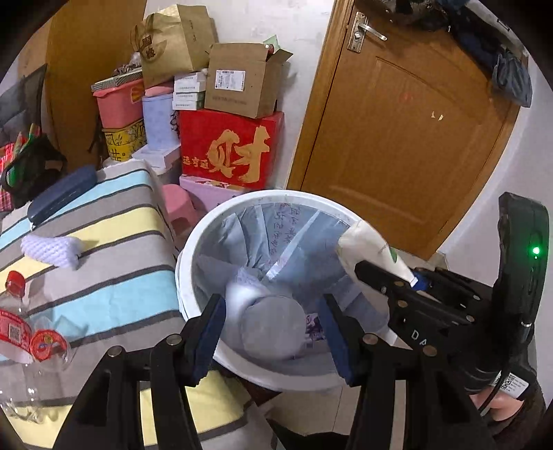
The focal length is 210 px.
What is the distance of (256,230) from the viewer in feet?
0.982

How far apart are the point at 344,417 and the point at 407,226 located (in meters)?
0.881

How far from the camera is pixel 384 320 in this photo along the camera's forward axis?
0.190 meters

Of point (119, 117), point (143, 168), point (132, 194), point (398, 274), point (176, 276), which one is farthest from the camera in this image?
point (119, 117)

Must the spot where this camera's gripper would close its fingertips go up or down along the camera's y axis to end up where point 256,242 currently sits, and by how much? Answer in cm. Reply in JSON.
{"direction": "up", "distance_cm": 3.4}

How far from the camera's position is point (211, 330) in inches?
3.40

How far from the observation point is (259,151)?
730 mm

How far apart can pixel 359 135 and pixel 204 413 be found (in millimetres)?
877

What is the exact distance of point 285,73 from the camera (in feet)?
2.031

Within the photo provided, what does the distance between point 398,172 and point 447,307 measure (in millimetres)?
837

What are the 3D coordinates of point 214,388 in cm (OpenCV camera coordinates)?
(-4.4, 10.7, 12.4)

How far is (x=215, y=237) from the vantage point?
0.786ft

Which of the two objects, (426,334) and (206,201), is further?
(206,201)

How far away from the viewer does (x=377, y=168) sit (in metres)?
0.765

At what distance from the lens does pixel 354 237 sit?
184 millimetres

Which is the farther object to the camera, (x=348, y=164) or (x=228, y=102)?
(x=348, y=164)

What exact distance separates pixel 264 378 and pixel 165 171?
868 mm

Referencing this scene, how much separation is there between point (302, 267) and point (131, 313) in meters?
0.256

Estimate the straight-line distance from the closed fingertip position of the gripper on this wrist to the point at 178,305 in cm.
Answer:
8.9

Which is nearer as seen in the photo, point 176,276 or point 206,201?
point 176,276

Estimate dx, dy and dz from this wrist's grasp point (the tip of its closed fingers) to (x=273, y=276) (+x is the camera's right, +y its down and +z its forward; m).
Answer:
(-0.001, 0.024, 0.224)

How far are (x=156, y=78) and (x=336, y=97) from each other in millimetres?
688

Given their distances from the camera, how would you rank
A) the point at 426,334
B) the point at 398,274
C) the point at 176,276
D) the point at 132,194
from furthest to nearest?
the point at 132,194, the point at 176,276, the point at 398,274, the point at 426,334

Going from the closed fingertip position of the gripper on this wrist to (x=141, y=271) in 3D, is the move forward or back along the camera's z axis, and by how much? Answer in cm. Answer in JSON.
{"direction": "forward", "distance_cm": 4.2}

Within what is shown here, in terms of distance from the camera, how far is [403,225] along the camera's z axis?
2.981 ft

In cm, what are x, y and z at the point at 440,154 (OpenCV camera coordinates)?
(68.4, -35.7, 61.6)

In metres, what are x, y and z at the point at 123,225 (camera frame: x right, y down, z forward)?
(-0.177, -0.019, 0.203)
